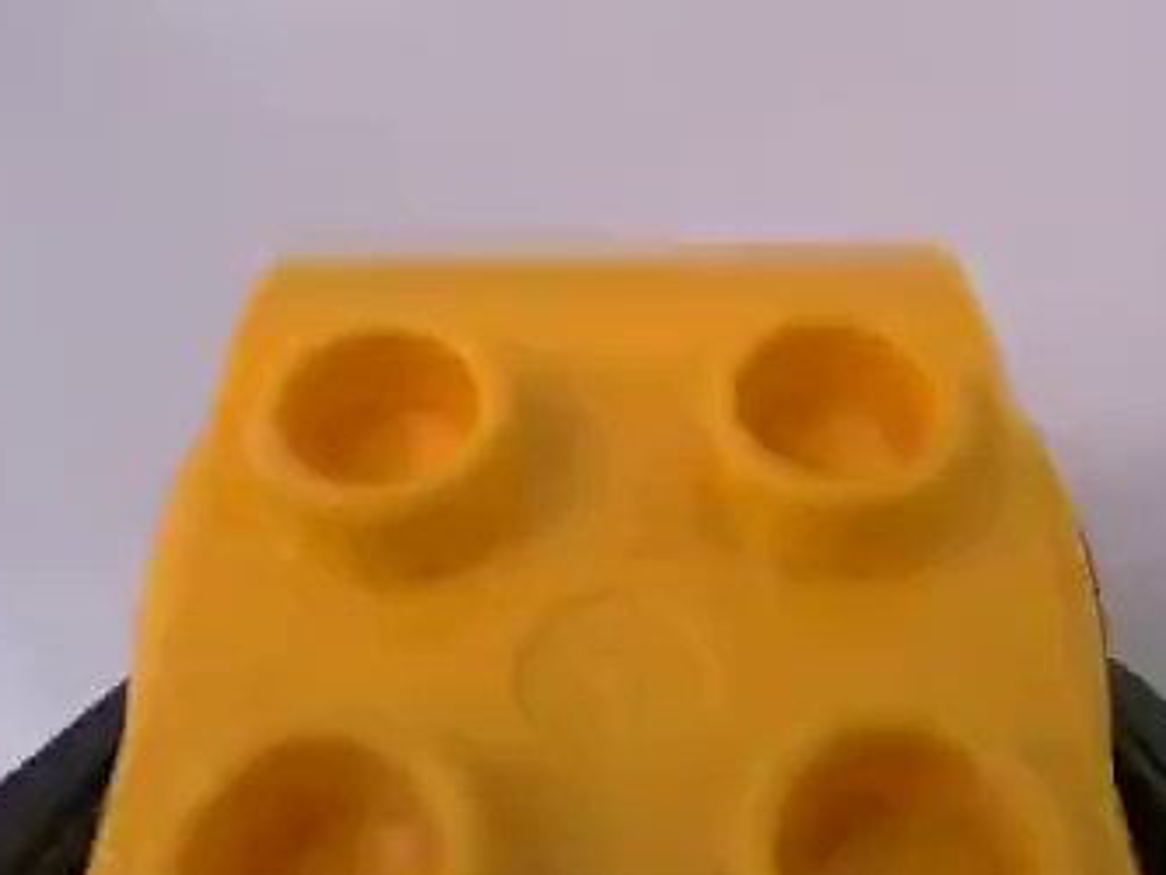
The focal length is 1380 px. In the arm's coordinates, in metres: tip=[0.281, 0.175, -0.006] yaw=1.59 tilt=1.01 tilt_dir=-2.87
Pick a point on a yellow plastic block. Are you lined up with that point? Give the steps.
Yellow plastic block: at (621, 645)
Where the gripper would land if lowered vertically: (637, 743)
Offset right in the image ≈ 0.012 m
Offset up in the image ≈ -0.001 m
Image right, in the arm's axes = (cos(yaw), sin(yaw)) = (cos(1.59), sin(1.59)) = (-0.019, 1.000)
Image up, in the arm's axes = (-sin(yaw), cos(yaw)) = (-1.000, -0.019)
Move = offset right × image right + offset up × image up = 0.012 × (-0.019, 1.000) + (-0.001) × (-1.000, -0.019) = (0.001, 0.012) m
Goal = tip + move = (0.281, 0.175) + (0.001, 0.012) = (0.282, 0.187) m
Length of the move = √(0.001² + 0.012²) = 0.012 m
Lined up (within 0.02 m)? 0.012 < 0.02, so yes
